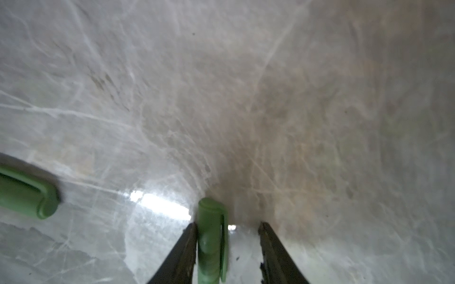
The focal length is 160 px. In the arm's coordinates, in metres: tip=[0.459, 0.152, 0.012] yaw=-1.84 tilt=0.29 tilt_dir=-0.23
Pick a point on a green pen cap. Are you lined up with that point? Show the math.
Green pen cap: at (212, 236)
Where the gripper would land: (227, 232)
Offset right in the picture ≈ -0.009 m
Offset up in the picture ≈ 0.002 m
Picture right, in the arm's axes = (cos(yaw), sin(yaw)) = (cos(-1.84), sin(-1.84)) = (-0.266, -0.964)
Picture up, in the arm's axes = (-sin(yaw), cos(yaw)) = (0.964, -0.266)
Move = offset right · picture right + offset up · picture up = -0.009 · (-0.266, -0.964) + 0.002 · (0.964, -0.266) = (0.004, 0.008) m
Target = tip + move = (0.459, 0.152) + (0.004, 0.008) = (0.463, 0.160) m
Distance to move = √(0.004² + 0.008²) = 0.009 m
Lined up (within 0.02 m)? 0.009 < 0.02, so yes
